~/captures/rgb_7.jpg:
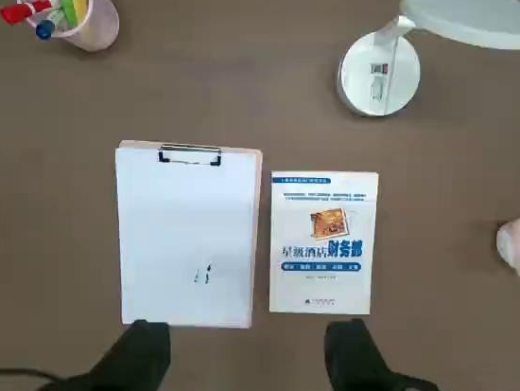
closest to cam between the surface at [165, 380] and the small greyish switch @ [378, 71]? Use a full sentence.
For the surface at [165, 380] versus the small greyish switch @ [378, 71], closer to the camera is the small greyish switch @ [378, 71].
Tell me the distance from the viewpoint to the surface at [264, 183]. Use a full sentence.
Seen from the camera, the surface at [264, 183] lies at a depth of 58.9 centimetres.
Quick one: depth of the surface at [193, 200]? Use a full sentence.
The distance from the camera to the surface at [193, 200] is 58.8 centimetres.
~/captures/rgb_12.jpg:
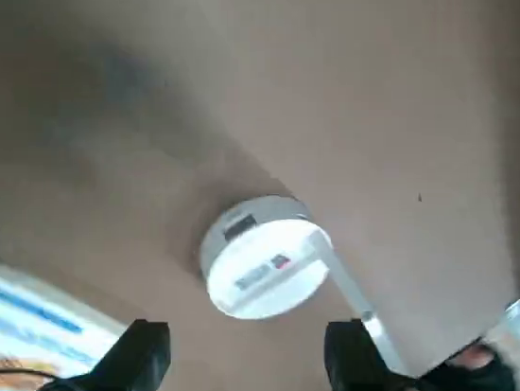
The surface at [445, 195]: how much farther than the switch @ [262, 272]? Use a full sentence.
Relative to the camera, the surface at [445, 195] is deeper than the switch @ [262, 272] by 7.1 centimetres.
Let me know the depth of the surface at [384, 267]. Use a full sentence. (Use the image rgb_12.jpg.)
The distance from the camera to the surface at [384, 267] is 43.3 centimetres.
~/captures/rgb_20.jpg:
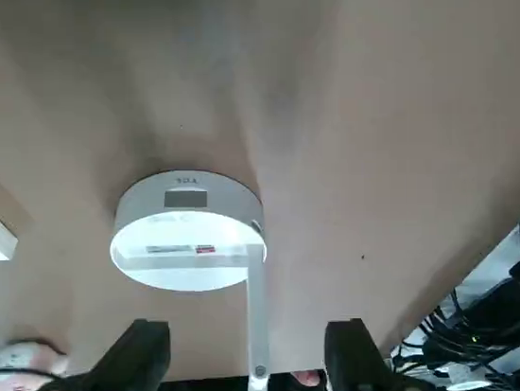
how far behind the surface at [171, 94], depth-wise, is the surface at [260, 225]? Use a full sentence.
Behind the surface at [171, 94], at a greater camera distance, sits the surface at [260, 225], by 6.3 centimetres.
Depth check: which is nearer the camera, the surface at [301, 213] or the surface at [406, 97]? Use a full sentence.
Between the surface at [301, 213] and the surface at [406, 97], the one closer to the camera is the surface at [406, 97].
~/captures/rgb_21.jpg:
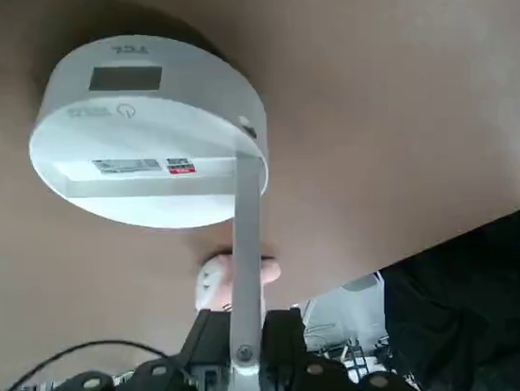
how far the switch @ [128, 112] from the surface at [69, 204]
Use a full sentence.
The distance of the switch @ [128, 112] from the surface at [69, 204] is about 15.4 centimetres.
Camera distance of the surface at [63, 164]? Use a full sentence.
From where the picture was taken, the surface at [63, 164] is about 18.1 centimetres away.
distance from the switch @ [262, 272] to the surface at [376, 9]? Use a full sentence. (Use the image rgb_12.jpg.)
The switch @ [262, 272] and the surface at [376, 9] sit about 22.7 centimetres from each other.
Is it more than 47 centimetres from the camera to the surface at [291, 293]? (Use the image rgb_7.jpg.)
yes
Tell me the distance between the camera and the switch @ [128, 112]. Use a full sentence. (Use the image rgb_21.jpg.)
The camera sees the switch @ [128, 112] at a depth of 14.9 centimetres.
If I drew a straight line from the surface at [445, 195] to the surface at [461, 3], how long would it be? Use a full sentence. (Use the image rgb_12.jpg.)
The estimated distance from the surface at [461, 3] to the surface at [445, 195] is 19.5 centimetres.
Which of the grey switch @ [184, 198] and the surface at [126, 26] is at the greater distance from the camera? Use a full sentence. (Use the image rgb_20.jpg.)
Comparing the grey switch @ [184, 198] with the surface at [126, 26], the object at greater depth is the grey switch @ [184, 198].
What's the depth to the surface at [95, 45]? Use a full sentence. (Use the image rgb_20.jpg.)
The z-distance from the camera to the surface at [95, 45] is 18.9 centimetres.
